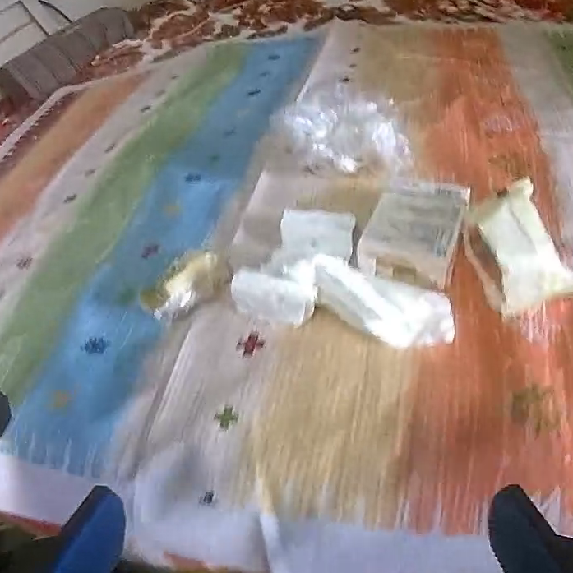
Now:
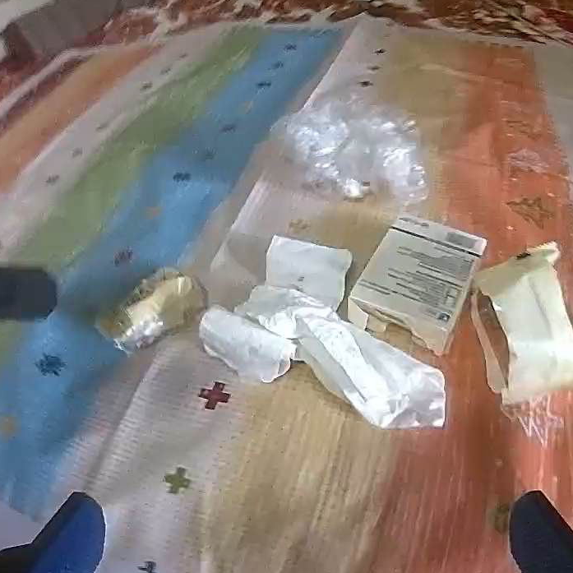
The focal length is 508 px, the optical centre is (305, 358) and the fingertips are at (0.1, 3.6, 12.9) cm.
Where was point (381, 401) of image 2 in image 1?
[398, 326]
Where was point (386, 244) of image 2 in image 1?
[383, 204]
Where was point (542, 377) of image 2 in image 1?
[535, 289]
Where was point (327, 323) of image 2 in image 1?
[342, 269]
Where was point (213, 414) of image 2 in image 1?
[251, 359]
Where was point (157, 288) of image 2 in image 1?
[187, 265]
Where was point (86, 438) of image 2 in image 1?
[137, 399]
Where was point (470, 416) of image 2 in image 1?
[477, 328]
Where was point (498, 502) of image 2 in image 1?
[513, 394]
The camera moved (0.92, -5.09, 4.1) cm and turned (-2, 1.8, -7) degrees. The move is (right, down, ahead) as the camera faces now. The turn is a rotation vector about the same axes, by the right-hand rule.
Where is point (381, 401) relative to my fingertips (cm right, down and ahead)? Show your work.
Match in image 1: (398, 326)
Lens distortion: small
With the camera's turn undone = (398, 326) rotated by (2, -1.8, 7) degrees = (386, 319)
Disparity in y = 319 - 401 = -82 px
Pixels from centre = 319 - 358 = -39 px
Depth = (focal length · move down - pixels from centre · move ahead) / disparity = (508 · (-5.09) - (-39) · 4.1) / (-82) = (-2585.72 - (-159.9)) / (-82) = -2425.82 / (-82) = 29.6 cm
Right of the camera = (x - centre x) · depth / focal length = (381 - 305) · 29.6 / 508 = 4.4 cm
Down from the camera = (y - centre y) · depth / focal length = (401 - 358) · 29.6 / 508 = 2.5 cm
From the fingertips = (right, down, depth) - fingertips = (4.4, 2.5, 29.6) - (0.1, 3.6, 12.9) = (4.3, -1.1, 16.7) cm
Between the fingers? no
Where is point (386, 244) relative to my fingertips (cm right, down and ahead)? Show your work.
Match in image 1: (383, 204)
Lens distortion: too large to triangulate
Estimated depth ≈ 35.1 cm
Right of the camera ≈ 5.7 cm
Down from the camera ≈ -8.1 cm
From the fingertips = (right, down, depth) - fingertips = (5.7, -8.1, 35.1) - (0.1, 3.6, 12.9) = (5.6, -11.7, 22.2) cm
Between the fingers? no
